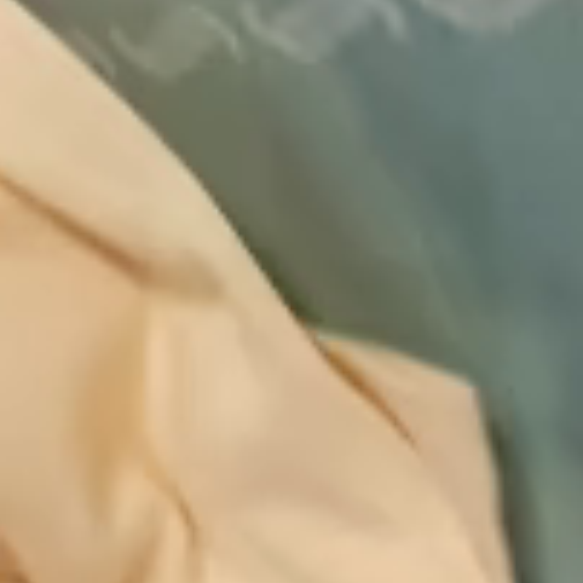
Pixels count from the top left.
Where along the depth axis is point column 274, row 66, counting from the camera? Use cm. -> Close to 21.0 cm.
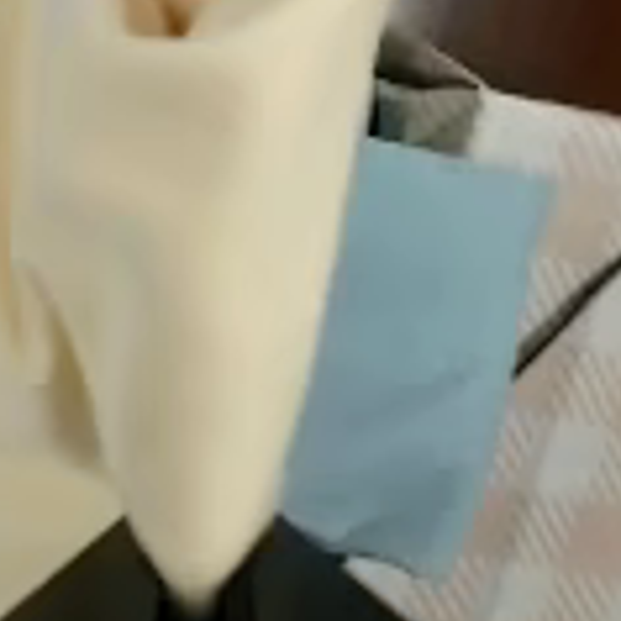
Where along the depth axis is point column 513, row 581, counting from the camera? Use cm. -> Close to 49.0 cm.
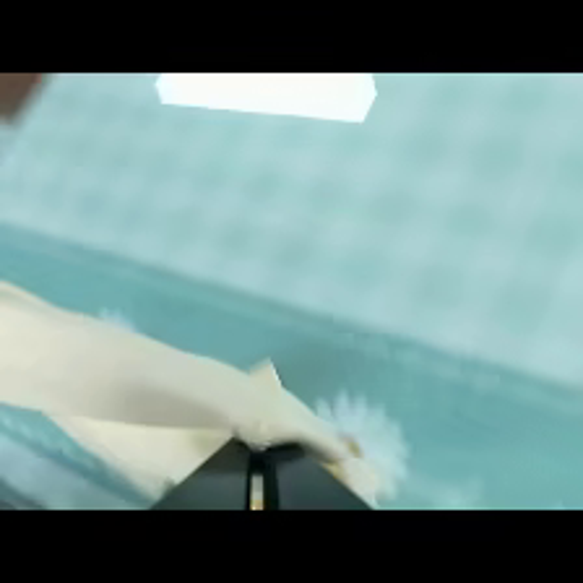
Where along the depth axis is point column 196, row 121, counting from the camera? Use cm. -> Close to 74.5 cm.
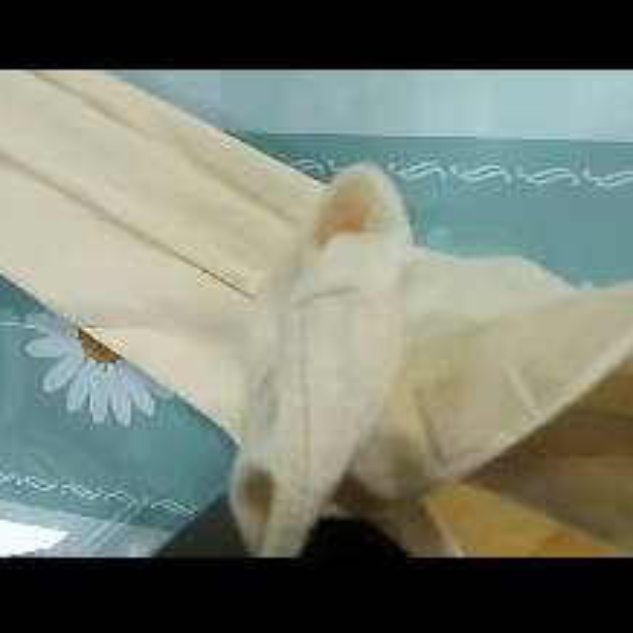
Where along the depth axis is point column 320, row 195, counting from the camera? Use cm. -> Close to 39.8 cm.
